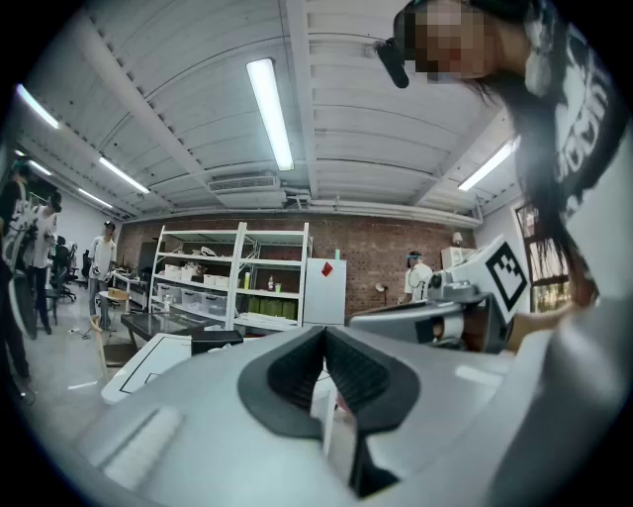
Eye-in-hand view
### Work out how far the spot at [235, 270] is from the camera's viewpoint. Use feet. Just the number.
6.3

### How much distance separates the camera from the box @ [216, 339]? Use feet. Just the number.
1.8

